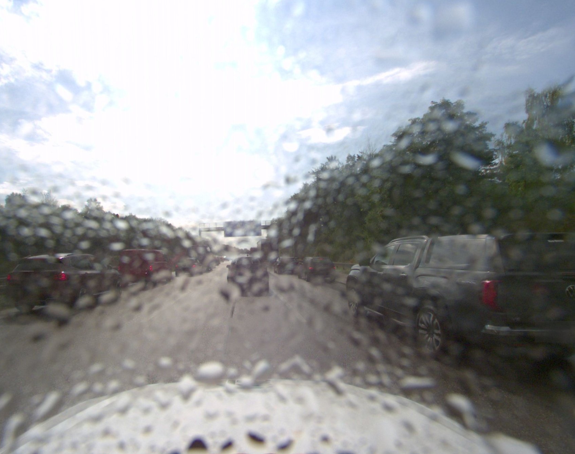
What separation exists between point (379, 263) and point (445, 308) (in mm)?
2488

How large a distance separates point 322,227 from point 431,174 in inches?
1946

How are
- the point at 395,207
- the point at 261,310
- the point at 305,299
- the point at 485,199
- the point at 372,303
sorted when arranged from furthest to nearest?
the point at 395,207, the point at 485,199, the point at 305,299, the point at 261,310, the point at 372,303

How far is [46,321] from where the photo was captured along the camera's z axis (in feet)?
23.1

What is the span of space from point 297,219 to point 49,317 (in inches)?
2848

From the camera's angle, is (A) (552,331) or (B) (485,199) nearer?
(A) (552,331)

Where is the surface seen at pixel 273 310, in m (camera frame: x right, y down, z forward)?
(-0.42, 2.26, 8.92)

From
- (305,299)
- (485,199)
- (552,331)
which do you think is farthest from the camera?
(485,199)

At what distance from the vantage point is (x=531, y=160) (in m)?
30.7

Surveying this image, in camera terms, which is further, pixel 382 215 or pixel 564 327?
pixel 382 215

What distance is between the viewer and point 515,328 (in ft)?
13.2

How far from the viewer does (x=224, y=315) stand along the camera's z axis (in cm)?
810

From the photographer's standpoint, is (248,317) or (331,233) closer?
(248,317)

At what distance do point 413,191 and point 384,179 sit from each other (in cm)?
259

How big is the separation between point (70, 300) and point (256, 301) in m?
5.58

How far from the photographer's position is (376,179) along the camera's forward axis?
3079 centimetres

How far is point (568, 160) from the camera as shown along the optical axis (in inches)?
1727

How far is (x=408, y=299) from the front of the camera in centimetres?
557

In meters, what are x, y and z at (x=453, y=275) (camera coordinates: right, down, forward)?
(2.10, 0.64, 4.61)

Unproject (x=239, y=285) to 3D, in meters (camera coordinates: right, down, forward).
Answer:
(-1.97, 2.33, 13.15)

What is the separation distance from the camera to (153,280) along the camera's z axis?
51.6 feet

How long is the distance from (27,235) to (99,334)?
82522 mm

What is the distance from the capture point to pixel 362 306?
25.5 feet
